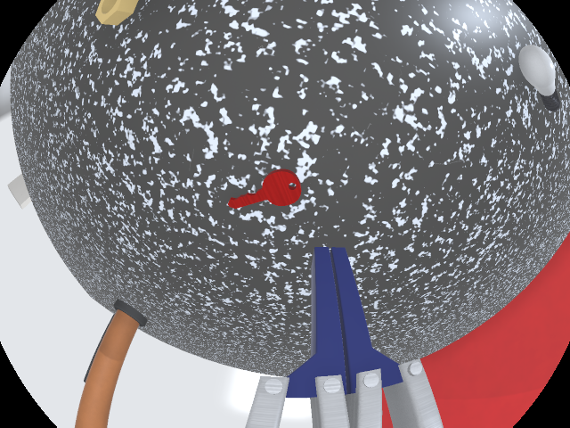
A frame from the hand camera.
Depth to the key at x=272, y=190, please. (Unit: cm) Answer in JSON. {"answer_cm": 9.9}
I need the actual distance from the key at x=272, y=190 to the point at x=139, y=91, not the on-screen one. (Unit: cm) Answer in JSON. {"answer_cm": 9.9}
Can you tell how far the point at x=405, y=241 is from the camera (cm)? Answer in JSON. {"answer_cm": 11.5}
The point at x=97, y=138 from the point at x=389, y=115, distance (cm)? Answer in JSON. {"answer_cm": 18.9}
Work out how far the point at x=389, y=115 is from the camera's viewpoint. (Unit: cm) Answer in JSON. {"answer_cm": 7.3}
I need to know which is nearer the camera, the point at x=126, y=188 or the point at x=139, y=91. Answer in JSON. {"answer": "point at x=139, y=91"}
